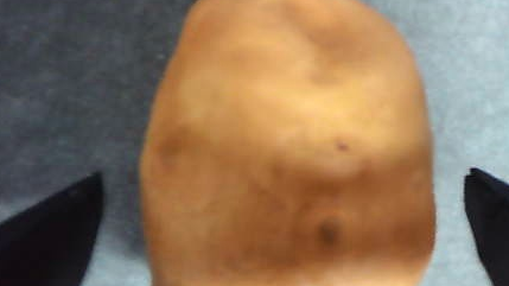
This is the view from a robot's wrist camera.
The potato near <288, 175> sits 4.2 cm from the gripper's fingertips.
